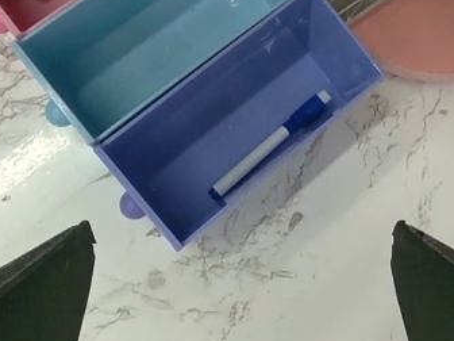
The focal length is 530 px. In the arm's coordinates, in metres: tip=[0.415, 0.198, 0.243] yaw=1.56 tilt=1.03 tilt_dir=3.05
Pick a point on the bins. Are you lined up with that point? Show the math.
Bins: pixel (183, 126)
Going straight down, the gripper lands at: (196, 247)
Gap right in the picture ≈ -0.011 m
Gap up in the picture ≈ 0.085 m
Picture right, in the arm's axes = (cos(yaw), sin(yaw)) = (cos(1.56), sin(1.56)) = (0.011, 1.000)
Picture up, in the arm's axes = (-sin(yaw), cos(yaw)) = (-1.000, 0.011)
Move = gap right × picture right + gap up × picture up = -0.011 × (0.011, 1.000) + 0.085 × (-1.000, 0.011) = (-0.085, -0.010) m
New position = tip + move = (0.415, 0.198) + (-0.085, -0.010) = (0.330, 0.188) m
Distance to move = √((-0.085)² + (-0.010)²) = 0.086 m
Lined up (within 0.02 m)? 0.086 ≥ 0.02, so no
